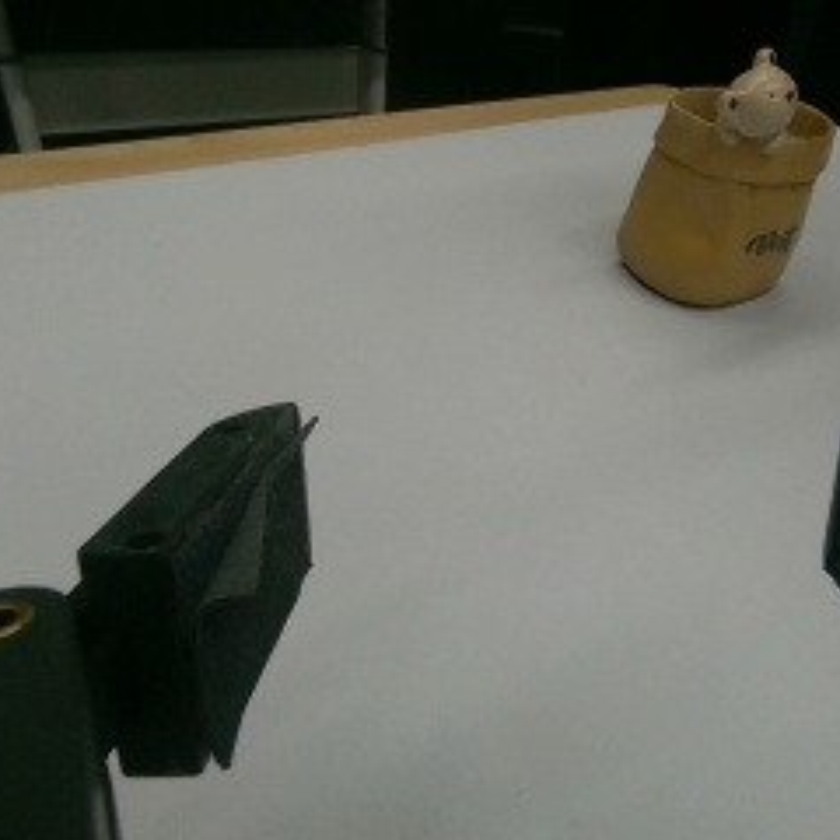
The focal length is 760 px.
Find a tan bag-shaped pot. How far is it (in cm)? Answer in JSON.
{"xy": [719, 208], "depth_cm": 32.0}
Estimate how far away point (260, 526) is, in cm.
7.9
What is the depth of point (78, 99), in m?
1.472
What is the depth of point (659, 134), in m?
0.329
